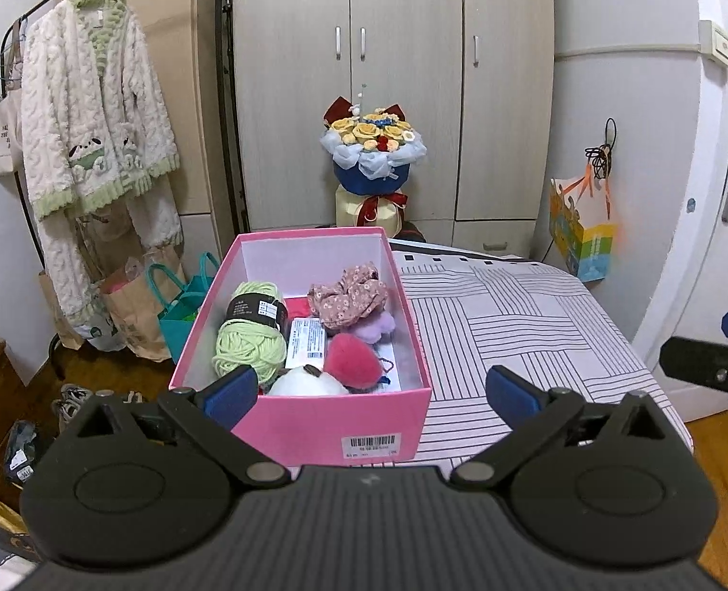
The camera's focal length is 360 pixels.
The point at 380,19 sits 33.0 inches from the camera.
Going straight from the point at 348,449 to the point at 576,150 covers 45.7 inches.
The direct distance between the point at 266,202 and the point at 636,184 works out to 43.9 inches.
